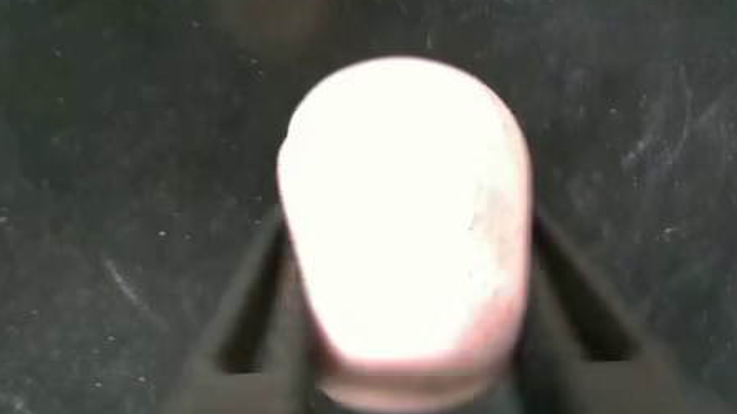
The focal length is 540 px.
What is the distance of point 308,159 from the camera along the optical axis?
10.4 cm

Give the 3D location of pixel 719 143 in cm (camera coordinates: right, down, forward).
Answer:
(12.3, -2.2, 18.9)

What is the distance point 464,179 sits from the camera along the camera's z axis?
9.7 cm

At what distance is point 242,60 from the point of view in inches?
5.73

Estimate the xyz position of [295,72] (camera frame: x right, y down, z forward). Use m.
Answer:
(-0.020, -0.037, 0.150)

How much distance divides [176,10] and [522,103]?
104mm

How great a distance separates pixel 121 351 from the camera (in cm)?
14.3

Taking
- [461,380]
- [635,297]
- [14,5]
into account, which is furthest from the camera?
[635,297]

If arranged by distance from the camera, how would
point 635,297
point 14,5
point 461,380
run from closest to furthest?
point 461,380 → point 14,5 → point 635,297

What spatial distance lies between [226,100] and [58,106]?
0.04m

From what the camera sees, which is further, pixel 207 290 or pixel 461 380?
pixel 207 290

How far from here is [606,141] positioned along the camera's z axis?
177 mm

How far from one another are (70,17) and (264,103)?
0.05 m

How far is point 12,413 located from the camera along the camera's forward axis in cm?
13.7

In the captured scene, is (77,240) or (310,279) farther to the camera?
(77,240)

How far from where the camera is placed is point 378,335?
88mm

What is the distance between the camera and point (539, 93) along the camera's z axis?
0.556 feet

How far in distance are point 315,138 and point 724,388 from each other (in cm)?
19.0

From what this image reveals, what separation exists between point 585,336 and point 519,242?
0.065 feet

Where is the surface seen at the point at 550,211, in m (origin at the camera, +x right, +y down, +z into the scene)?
(0.059, 0.001, 0.174)

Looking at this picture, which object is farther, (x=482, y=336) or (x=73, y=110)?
(x=73, y=110)

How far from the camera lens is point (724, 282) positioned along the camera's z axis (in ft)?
0.64

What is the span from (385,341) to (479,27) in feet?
0.36
